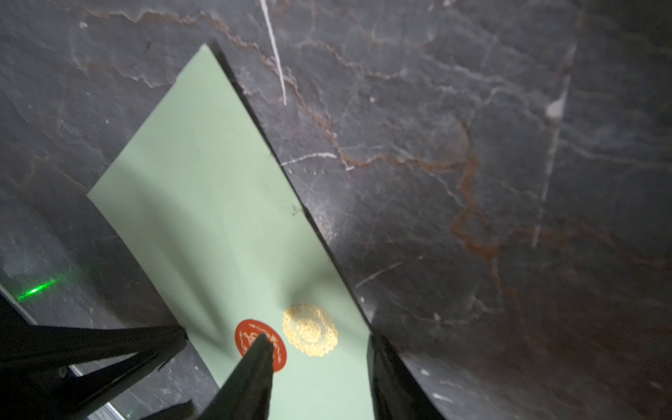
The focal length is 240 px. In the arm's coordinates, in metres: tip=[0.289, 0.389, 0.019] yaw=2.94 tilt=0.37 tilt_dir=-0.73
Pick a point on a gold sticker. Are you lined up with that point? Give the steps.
Gold sticker: at (310, 335)
Going straight down, the gripper lands at: (329, 334)
Error right in the image ≈ -0.008 m
Error up in the image ≈ -0.004 m
Image right, in the arm's axes = (cos(yaw), sin(yaw)) = (cos(2.94), sin(2.94)) = (-0.980, 0.200)
Image up, in the arm's axes = (-sin(yaw), cos(yaw)) = (-0.200, -0.980)
Move = error right · image right + error up · image up = -0.008 · (-0.980, 0.200) + (-0.004) · (-0.200, -0.980) = (0.009, 0.002) m
Target = tip + move = (0.289, 0.389) + (0.009, 0.002) = (0.298, 0.391) m
Distance to move = √(0.009² + 0.002²) = 0.009 m
Lined up (within 0.02 m)? 0.009 < 0.02, so yes
